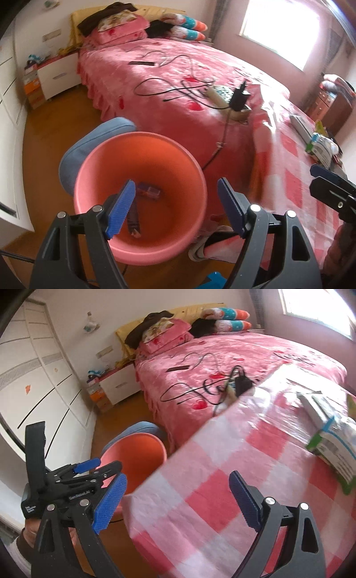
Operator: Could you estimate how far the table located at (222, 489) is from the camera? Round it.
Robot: The image puts the table located at (222, 489) at a depth of 6 inches.
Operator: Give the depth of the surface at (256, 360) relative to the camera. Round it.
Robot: The camera is separated from the surface at (256, 360) by 23 inches.
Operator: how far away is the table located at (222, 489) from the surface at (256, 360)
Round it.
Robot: The distance separating the surface at (256, 360) and the table located at (222, 489) is roughly 30 inches.
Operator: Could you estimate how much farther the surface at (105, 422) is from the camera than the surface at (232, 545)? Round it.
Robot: From the camera, the surface at (105, 422) is more distant than the surface at (232, 545) by 58 inches.
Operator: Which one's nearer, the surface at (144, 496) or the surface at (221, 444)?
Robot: In the depth comparison of the surface at (144, 496) and the surface at (221, 444), the closer one is the surface at (144, 496).
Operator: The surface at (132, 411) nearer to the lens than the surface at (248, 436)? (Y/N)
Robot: N.
